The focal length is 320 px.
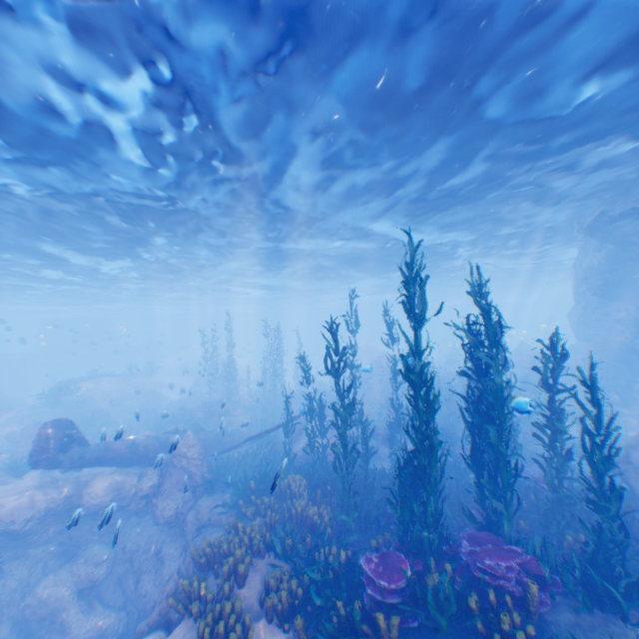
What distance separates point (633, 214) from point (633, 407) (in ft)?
39.5

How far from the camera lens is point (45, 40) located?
6539 mm

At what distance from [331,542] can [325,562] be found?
87 centimetres

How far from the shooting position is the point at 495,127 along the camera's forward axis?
10039 mm

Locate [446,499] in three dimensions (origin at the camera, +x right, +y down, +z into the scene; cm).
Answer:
(451, 639, 1133)

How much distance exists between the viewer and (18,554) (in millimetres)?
12750

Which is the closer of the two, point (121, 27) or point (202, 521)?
point (121, 27)

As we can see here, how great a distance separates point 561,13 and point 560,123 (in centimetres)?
439

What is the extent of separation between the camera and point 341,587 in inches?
270

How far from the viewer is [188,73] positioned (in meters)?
7.50

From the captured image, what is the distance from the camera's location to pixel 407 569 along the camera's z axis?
6660 mm

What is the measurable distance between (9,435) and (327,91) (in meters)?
28.1

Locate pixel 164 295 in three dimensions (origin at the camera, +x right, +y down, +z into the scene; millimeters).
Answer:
(-20333, -3204, 41844)

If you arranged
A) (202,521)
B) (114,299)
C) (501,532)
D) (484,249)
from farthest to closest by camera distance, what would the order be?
(114,299) > (484,249) > (202,521) > (501,532)

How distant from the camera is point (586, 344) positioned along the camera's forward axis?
25359mm

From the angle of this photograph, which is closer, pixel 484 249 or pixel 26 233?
pixel 26 233

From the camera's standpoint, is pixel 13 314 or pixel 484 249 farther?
pixel 13 314

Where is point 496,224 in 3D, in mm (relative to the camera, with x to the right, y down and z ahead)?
(10756, -5787, 19391)

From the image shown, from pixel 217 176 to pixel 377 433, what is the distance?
1532 cm

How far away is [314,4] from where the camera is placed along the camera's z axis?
6.07 m

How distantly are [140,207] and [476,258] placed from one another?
26145 mm

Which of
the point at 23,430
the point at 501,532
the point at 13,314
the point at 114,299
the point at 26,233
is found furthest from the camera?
the point at 13,314

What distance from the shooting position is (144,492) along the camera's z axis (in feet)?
41.3
